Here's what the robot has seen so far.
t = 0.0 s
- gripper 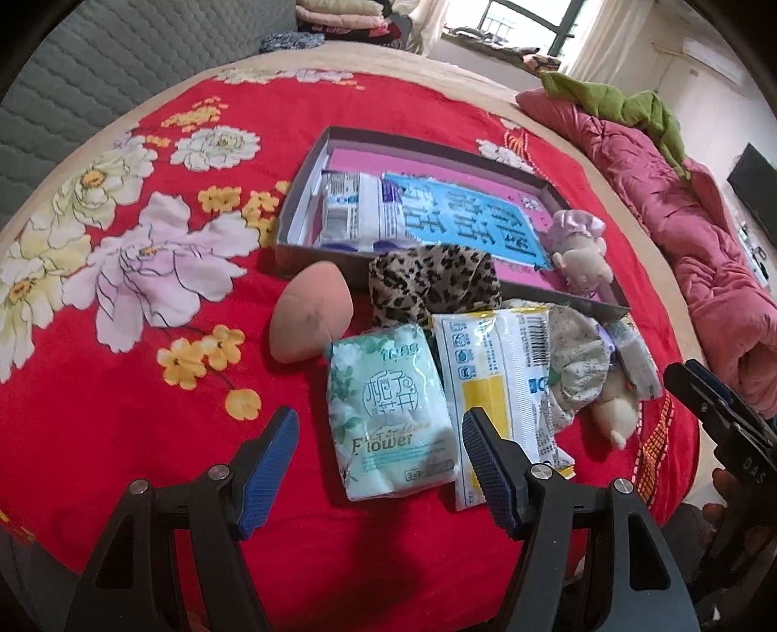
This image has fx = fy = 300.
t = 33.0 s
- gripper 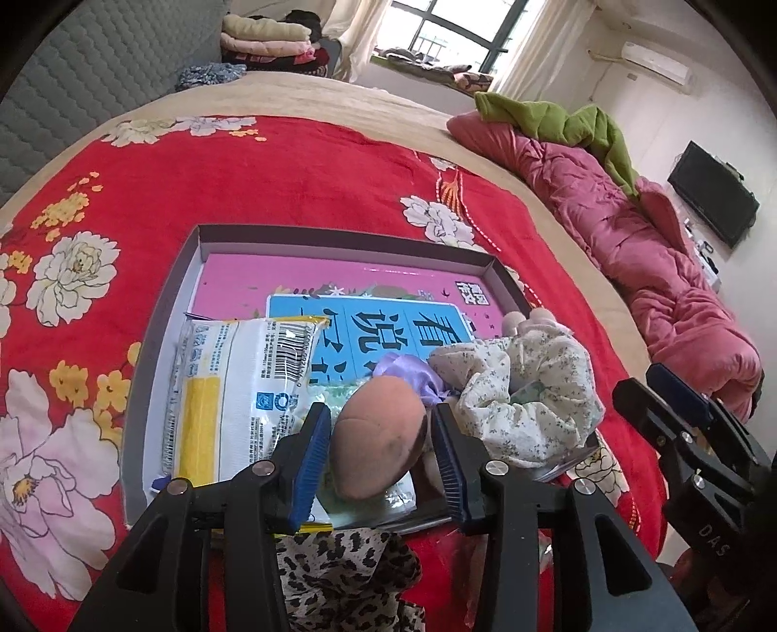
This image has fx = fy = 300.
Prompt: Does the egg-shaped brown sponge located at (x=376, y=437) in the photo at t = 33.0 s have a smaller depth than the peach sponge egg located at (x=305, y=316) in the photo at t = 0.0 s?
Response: yes

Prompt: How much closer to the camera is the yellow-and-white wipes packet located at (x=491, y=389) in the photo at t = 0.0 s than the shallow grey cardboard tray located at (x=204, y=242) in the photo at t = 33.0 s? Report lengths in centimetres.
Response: 7.3 cm

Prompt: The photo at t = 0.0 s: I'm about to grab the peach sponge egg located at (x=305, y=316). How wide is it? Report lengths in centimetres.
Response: 3.6 cm

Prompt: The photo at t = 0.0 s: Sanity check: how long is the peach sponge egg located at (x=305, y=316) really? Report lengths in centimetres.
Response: 5.1 cm

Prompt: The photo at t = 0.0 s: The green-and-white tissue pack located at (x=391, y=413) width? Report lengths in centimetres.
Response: 5.4 cm

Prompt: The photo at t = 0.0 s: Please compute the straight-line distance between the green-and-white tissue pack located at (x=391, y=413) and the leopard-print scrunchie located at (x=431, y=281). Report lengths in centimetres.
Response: 7.5 cm

